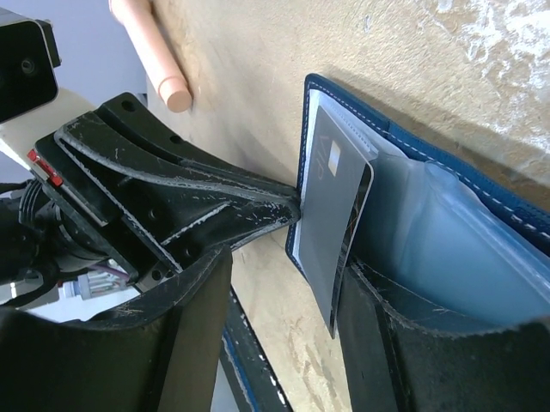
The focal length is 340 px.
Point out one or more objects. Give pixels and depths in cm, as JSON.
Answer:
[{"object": "grey card", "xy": [336, 215], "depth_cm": 12.7}, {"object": "pink rod", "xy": [155, 51], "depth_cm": 34.5}]

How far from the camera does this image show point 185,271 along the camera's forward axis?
0.355 ft

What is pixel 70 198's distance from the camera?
17.2cm

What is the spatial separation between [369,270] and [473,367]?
64 mm

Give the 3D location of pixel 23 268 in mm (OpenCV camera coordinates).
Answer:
(-162, 36, 209)

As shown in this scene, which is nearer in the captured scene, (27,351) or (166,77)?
(27,351)

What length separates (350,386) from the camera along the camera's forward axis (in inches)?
4.23

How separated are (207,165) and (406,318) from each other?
136 mm

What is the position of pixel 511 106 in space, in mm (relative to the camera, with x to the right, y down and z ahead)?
(58, -26, 84)

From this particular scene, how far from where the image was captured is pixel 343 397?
17.7cm

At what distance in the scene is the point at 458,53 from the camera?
9.4 centimetres

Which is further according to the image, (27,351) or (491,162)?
(491,162)

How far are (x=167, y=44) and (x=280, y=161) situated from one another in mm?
280

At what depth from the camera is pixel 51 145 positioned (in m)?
0.164

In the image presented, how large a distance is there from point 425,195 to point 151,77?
31.9 cm

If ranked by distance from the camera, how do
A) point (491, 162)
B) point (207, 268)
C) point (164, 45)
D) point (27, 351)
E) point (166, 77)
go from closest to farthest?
point (27, 351) → point (491, 162) → point (207, 268) → point (166, 77) → point (164, 45)

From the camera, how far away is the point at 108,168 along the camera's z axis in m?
0.174

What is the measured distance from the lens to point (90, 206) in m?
0.168
